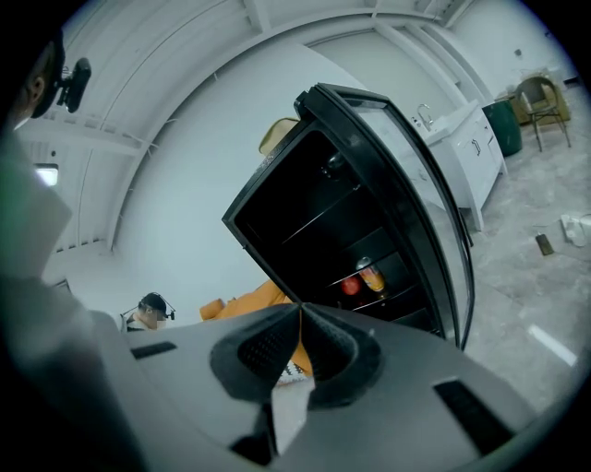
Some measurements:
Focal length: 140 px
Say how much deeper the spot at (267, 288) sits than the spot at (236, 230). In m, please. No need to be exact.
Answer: The spot at (267, 288) is farther by 0.65m.
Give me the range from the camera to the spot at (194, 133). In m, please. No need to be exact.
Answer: 0.96m.
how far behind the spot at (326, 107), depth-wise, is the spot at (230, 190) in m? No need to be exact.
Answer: Looks like 0.87m.
